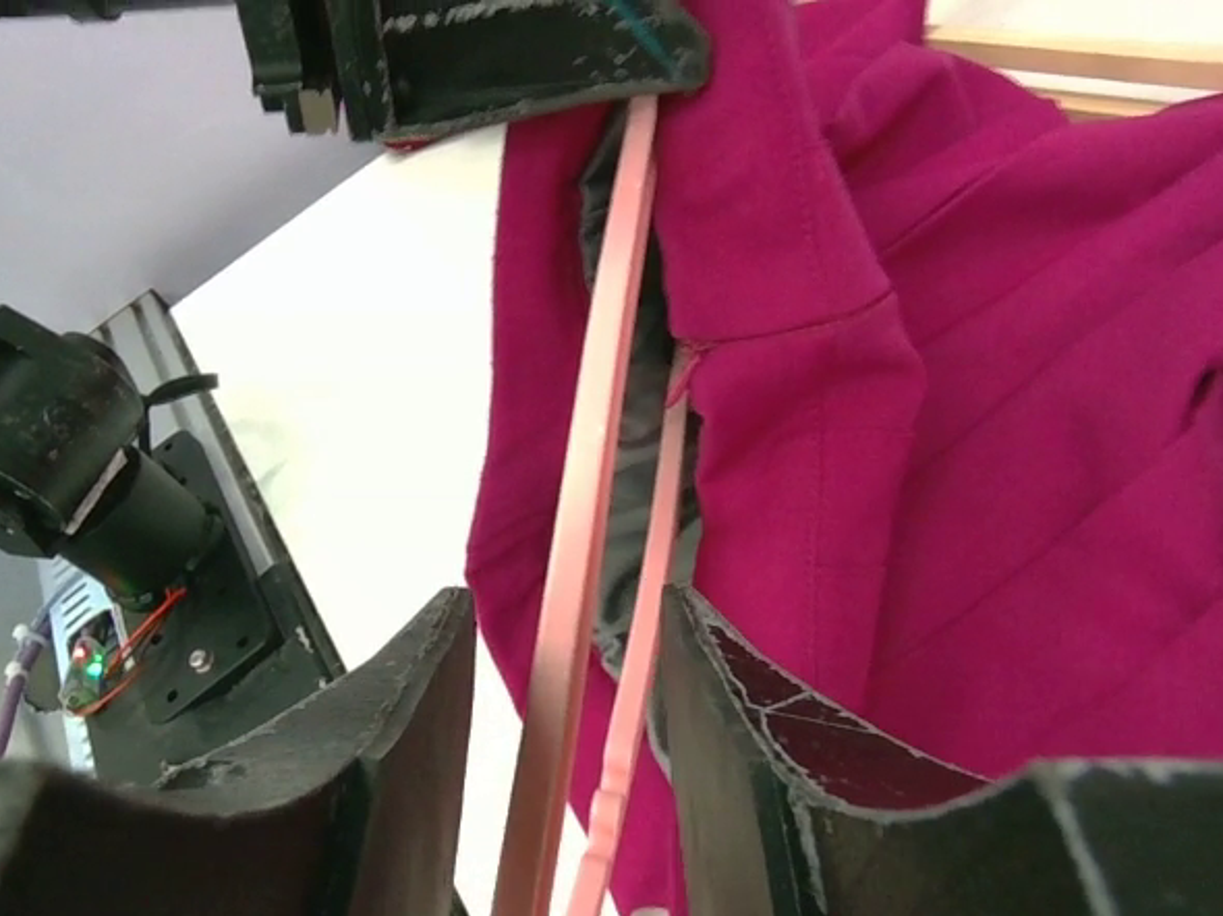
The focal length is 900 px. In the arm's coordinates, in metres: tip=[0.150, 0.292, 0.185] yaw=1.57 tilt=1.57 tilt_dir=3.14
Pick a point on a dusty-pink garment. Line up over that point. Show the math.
Dusty-pink garment: pixel (1072, 342)
Spot straight below the gripper: (575, 613)
Error right in the image ≈ 0.133 m
Error up in the image ≈ 0.159 m
Image right, in the arm's axes = (cos(yaw), sin(yaw)) = (cos(1.57), sin(1.57)) = (0.001, 1.000)
Image up, in the arm's axes = (-sin(yaw), cos(yaw)) = (-1.000, 0.001)
Move = error right * image right + error up * image up = 0.133 * (0.001, 1.000) + 0.159 * (-1.000, 0.001) = (-0.159, 0.133) m
Target = tip + move = (0.150, 0.292) + (-0.159, 0.133) = (-0.009, 0.425) m
Distance to move = sqrt((-0.159)^2 + 0.133^2) = 0.207 m
Lined up to begin with (within 0.02 m)? 0.207 >= 0.02, so no
